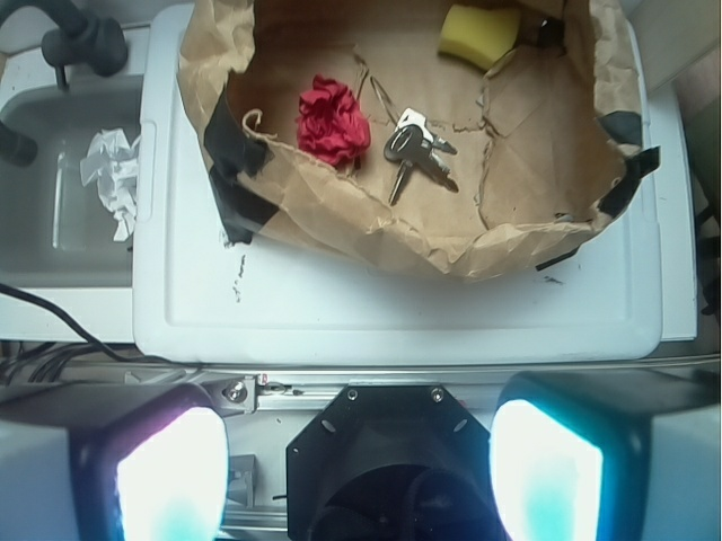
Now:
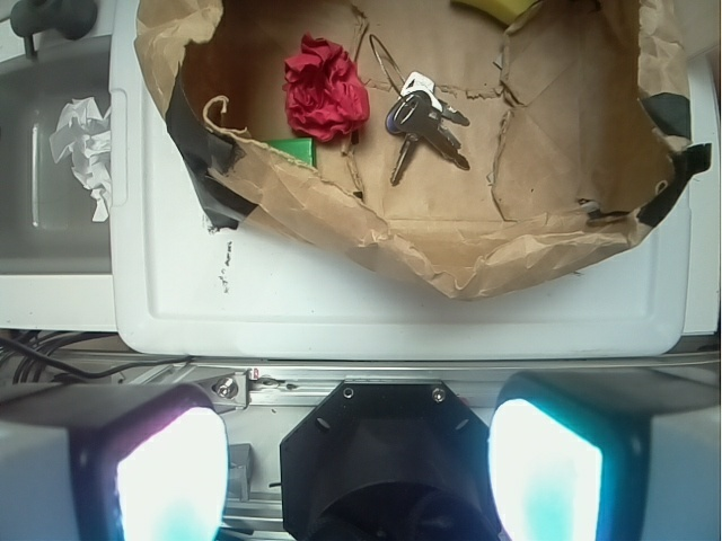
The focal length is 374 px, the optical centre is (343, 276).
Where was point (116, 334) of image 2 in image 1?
[132, 344]
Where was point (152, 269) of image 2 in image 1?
[170, 281]
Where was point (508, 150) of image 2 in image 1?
[491, 174]
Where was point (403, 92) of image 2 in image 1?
[399, 125]
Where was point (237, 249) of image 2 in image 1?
[250, 262]
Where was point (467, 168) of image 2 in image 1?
[456, 190]
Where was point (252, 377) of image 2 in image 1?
[260, 381]
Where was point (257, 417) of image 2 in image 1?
[263, 427]
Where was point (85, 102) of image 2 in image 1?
[114, 132]
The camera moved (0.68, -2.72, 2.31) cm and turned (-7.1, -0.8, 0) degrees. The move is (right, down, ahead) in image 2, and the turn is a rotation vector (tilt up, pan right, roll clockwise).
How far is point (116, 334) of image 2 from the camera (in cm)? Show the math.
Same point in image 1: (132, 344)
Lens distortion: small
Corrected for the turn = (132, 344) rotated by (7.1, 0.8, 0) degrees = (142, 297)
Shift in y = 297 - 334 = -37 px
Pixels from centre = 297 - 276 = 21 px
Depth = (focal length × move down - pixels from centre × move ahead) / shift = (374 × (-2.72) - 21 × 2.31) / (-37) = (-1017.28 - 48.51) / (-37) = -1065.79 / (-37) = 28.8 cm
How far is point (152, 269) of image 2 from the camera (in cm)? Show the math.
Same point in image 1: (170, 281)
Lens distortion: small
Corrected for the turn = (170, 281) rotated by (7.1, 0.8, 0) degrees = (175, 235)
Shift in y = 235 - 269 = -34 px
Pixels from centre = 235 - 276 = -41 px
Depth = (focal length × move down - pixels from centre × move ahead) / shift = (374 × (-2.72) - (-41) × 2.31) / (-34) = (-1017.28 - (-94.71)) / (-34) = -922.57 / (-34) = 27.1 cm
